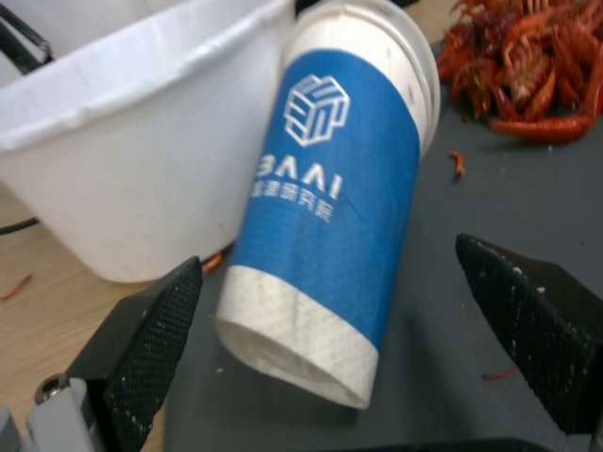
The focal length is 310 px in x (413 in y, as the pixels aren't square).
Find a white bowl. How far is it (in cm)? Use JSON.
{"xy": [125, 164], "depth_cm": 13.3}
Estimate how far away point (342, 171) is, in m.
0.112
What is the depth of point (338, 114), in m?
0.118
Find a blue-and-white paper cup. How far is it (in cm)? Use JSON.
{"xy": [333, 207], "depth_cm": 10.8}
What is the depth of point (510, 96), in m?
0.203
